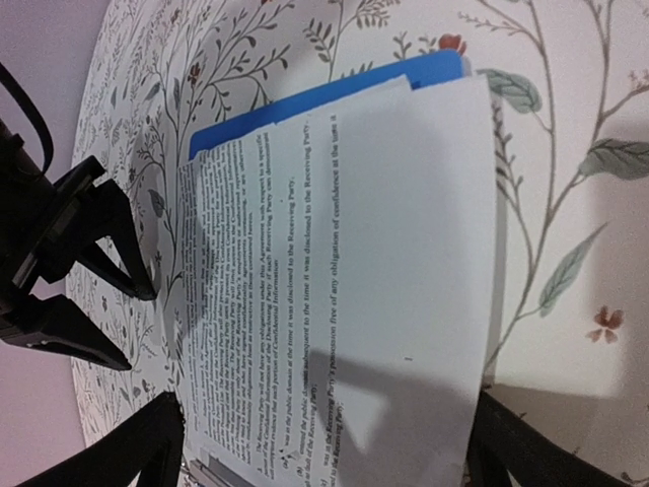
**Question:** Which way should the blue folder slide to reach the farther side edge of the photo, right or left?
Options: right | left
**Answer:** left

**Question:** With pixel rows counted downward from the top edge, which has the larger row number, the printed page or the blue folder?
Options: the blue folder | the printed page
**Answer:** the printed page

